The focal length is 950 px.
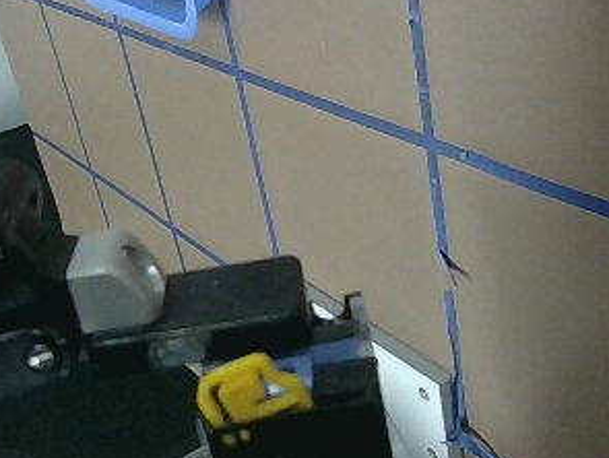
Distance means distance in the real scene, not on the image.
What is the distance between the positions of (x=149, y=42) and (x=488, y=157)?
465 millimetres

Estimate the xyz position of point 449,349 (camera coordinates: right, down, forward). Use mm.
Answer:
(104, 87, 692)

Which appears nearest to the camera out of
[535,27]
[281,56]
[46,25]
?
[535,27]

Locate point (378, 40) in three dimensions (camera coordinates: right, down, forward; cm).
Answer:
(4.7, -11.9, 60.3)

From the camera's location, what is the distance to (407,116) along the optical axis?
0.612 m

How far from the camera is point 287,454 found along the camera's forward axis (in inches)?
6.87

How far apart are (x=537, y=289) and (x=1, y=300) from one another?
45.8cm

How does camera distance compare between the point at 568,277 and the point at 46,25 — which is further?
the point at 46,25

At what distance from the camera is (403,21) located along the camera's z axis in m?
0.574

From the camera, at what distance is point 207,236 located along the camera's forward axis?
1011mm

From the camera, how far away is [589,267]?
53.0 centimetres

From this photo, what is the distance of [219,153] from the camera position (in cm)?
89.3

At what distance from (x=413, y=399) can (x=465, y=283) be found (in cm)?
14.3

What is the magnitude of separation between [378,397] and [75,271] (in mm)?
58

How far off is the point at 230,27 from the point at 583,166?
0.362m

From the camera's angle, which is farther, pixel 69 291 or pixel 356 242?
pixel 356 242

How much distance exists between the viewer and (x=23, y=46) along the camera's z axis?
1.312 m

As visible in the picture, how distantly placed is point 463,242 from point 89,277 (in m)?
0.480

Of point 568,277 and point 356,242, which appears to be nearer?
point 568,277

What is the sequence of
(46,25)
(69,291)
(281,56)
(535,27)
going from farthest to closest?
1. (46,25)
2. (281,56)
3. (535,27)
4. (69,291)

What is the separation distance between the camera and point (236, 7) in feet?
2.432

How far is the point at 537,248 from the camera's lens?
56.0cm

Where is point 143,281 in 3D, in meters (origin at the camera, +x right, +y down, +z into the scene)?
(-0.028, 0.009, 0.167)
